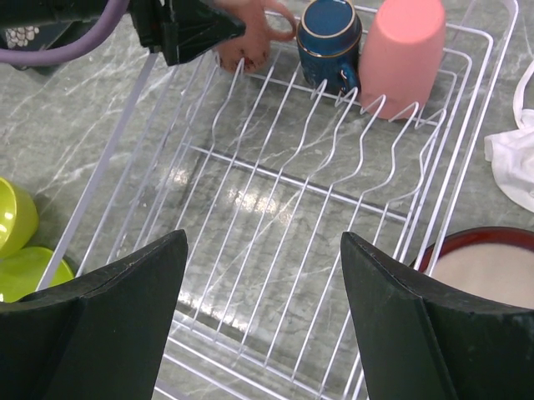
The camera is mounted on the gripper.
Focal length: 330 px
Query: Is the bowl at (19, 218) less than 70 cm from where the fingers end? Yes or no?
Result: Yes.
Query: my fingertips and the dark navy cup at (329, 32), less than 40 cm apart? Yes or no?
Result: Yes.
